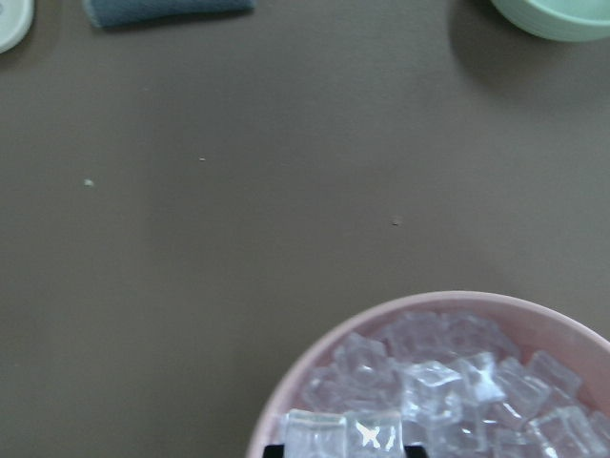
The depth of the point at (350, 394) is 22.5 centimetres.
The depth of the point at (254, 303) is 29.9 centimetres.
The depth of the point at (333, 418) is 15.5 centimetres.
The depth of the point at (289, 364) is 29.3 centimetres.
The depth of the point at (444, 26) is 31.3 centimetres.
The depth of the point at (503, 25) is 31.1 centimetres.
The camera sees the point at (307, 184) at a depth of 30.7 centimetres.
